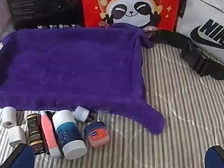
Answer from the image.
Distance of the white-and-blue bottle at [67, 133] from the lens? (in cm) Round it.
approx. 29 cm

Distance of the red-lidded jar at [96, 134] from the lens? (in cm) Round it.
approx. 31 cm

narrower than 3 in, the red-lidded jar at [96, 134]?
yes

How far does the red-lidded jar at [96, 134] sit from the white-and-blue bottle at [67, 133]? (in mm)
approx. 46 mm

